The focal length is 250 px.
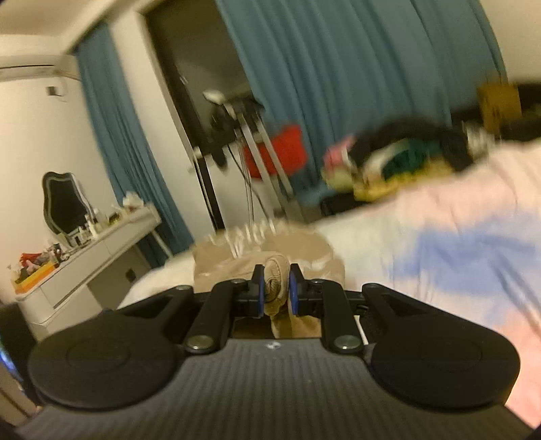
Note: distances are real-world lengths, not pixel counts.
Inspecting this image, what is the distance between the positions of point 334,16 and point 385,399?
5.400 ft

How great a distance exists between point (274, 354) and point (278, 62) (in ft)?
4.982

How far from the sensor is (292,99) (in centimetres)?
135.4

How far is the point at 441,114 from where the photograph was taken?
1.210 meters

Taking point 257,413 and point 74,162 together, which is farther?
point 74,162

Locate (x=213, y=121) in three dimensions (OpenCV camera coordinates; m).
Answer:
(-0.230, -0.335, 0.878)

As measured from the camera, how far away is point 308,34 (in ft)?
3.940

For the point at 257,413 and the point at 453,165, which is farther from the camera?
the point at 453,165

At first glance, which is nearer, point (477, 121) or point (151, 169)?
point (477, 121)

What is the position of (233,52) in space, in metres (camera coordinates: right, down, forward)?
(-0.293, -1.118, 1.506)

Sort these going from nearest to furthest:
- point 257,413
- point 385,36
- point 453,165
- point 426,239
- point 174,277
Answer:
point 257,413 < point 426,239 < point 174,277 < point 453,165 < point 385,36

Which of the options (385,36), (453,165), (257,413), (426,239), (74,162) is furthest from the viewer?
(74,162)

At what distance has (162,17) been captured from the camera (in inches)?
56.44

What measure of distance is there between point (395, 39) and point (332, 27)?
38.9cm

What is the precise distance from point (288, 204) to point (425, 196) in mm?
830

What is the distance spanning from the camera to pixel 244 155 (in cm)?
110.2

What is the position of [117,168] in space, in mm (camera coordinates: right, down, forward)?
(-1235, -342, 1676)

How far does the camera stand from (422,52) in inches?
43.14

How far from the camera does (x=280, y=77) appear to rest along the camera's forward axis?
1316 millimetres

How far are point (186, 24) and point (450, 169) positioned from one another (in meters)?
1.987

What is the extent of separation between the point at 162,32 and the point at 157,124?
2.619 ft

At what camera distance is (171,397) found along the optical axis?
1.50 inches

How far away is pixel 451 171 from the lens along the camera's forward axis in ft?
2.906
